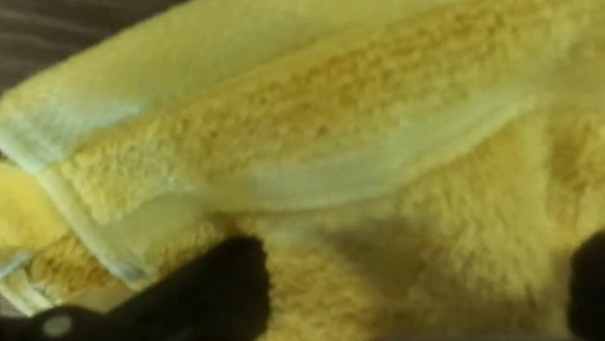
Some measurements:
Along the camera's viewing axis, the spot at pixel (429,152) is 0.12m out.
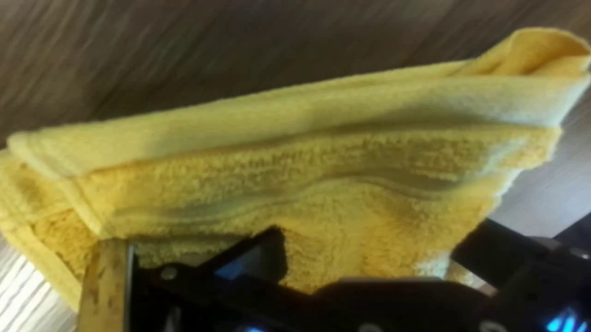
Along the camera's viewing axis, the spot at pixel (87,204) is 0.11m out.
